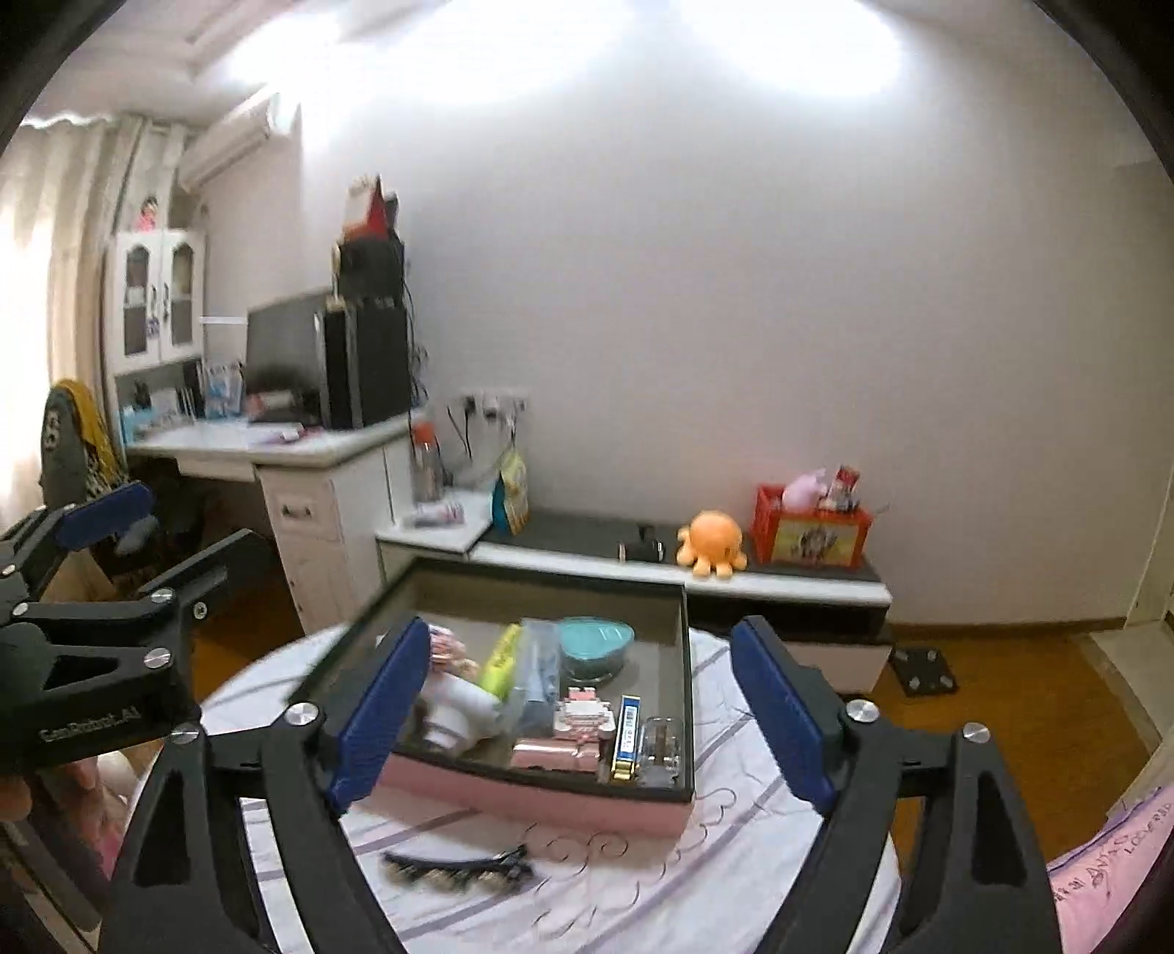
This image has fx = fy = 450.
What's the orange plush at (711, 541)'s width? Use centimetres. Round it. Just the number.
16
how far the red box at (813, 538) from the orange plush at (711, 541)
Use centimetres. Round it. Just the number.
32
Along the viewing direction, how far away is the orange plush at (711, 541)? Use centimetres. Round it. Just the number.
112
